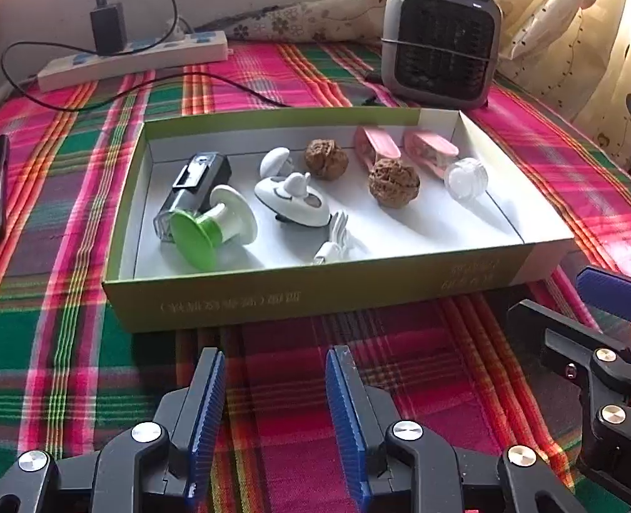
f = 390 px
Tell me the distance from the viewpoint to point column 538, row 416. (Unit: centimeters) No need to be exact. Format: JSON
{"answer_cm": 15}
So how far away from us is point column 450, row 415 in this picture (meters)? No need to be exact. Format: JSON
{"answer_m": 0.15}
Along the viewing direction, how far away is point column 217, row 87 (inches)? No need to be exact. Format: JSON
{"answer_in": 14}
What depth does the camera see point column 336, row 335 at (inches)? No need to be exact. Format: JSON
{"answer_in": 7}
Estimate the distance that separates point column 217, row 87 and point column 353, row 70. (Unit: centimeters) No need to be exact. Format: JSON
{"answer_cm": 17}
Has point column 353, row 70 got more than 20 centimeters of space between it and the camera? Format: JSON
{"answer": true}
